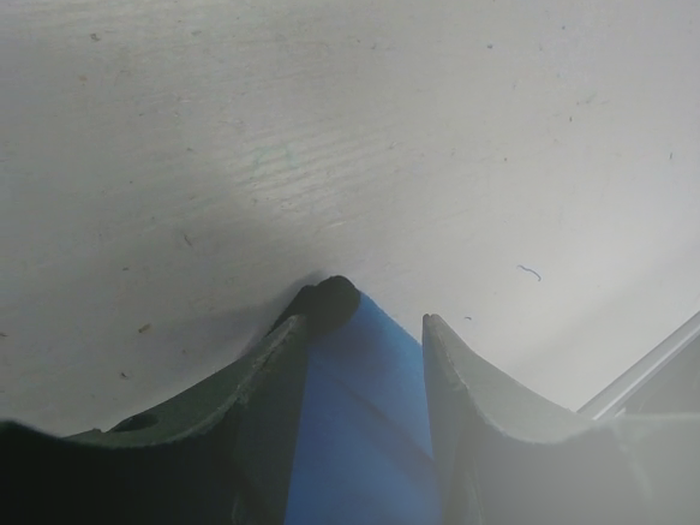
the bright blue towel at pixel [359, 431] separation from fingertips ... 2 inches.
